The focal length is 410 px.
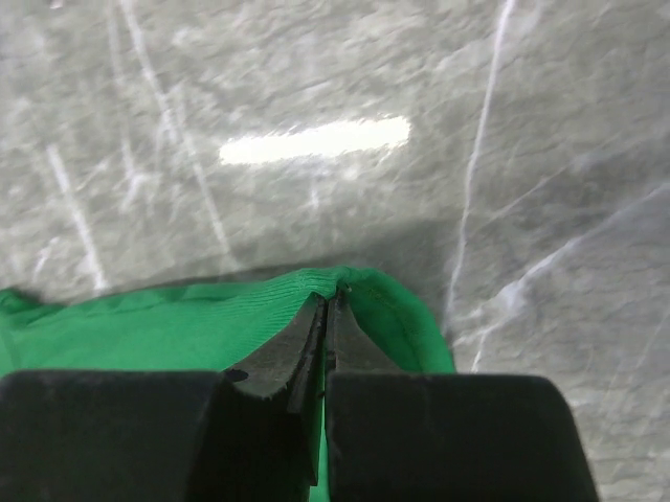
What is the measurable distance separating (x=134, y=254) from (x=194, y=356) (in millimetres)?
77

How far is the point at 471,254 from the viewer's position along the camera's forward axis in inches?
7.63

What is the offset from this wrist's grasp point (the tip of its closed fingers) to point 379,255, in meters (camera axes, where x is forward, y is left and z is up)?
(0.060, -0.024, 0.015)

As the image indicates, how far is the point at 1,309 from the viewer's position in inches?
12.39

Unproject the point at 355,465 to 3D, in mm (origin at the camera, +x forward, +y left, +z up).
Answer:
(29, -1, -16)

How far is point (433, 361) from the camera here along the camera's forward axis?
0.690ft

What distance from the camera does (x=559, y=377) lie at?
19.7cm

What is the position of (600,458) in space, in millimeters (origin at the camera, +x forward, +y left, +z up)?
(202, -127, -104)

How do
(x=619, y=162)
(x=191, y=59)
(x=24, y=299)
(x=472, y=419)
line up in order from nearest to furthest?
(x=472, y=419) → (x=619, y=162) → (x=191, y=59) → (x=24, y=299)

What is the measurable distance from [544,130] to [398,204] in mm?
70

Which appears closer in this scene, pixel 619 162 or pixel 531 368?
pixel 619 162

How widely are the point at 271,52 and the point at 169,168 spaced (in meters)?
0.091

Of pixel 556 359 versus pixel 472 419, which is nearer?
pixel 472 419

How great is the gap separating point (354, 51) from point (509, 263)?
11.9 centimetres

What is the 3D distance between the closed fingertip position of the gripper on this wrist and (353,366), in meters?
0.070

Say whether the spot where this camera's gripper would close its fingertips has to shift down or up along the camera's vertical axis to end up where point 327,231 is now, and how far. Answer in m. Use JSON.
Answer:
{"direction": "up", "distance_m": 0.027}

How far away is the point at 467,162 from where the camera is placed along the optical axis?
182 millimetres

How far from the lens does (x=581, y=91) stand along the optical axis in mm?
160

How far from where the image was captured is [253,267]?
0.237 m

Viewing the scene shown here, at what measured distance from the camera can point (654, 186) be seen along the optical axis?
0.530ft

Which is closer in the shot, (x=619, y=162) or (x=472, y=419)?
(x=472, y=419)

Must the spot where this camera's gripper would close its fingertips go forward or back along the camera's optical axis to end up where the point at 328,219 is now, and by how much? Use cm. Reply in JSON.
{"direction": "forward", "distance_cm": 6.4}

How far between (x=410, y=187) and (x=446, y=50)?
0.197 feet

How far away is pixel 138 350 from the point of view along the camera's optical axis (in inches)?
10.93

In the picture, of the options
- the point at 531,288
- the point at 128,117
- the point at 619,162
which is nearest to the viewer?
the point at 619,162

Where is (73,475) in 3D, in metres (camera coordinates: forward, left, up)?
(0.029, 0.019, -0.016)

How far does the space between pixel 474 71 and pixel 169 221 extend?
0.187m
